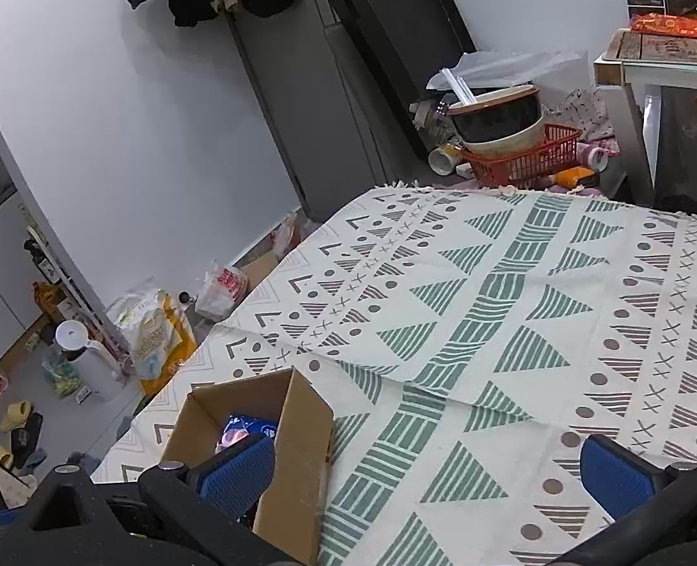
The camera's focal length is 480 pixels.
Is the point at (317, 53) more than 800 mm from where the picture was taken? yes
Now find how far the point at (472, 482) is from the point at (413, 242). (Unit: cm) approx. 41.8 cm
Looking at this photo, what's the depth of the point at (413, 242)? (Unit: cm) approx. 72.6 cm
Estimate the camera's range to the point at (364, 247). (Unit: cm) approx. 76.4 cm
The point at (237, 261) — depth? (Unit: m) approx. 1.748 m
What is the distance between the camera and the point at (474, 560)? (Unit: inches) approx. 12.8 in
